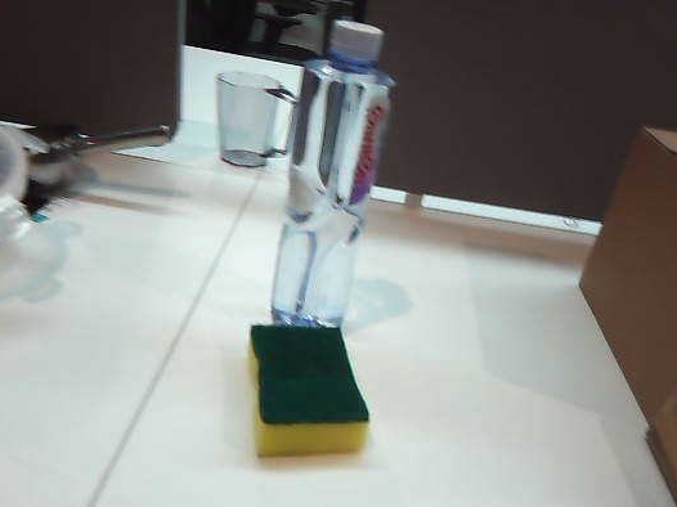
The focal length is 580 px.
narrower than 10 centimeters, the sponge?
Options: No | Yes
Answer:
Yes
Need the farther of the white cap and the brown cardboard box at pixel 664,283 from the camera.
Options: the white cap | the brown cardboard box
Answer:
the brown cardboard box
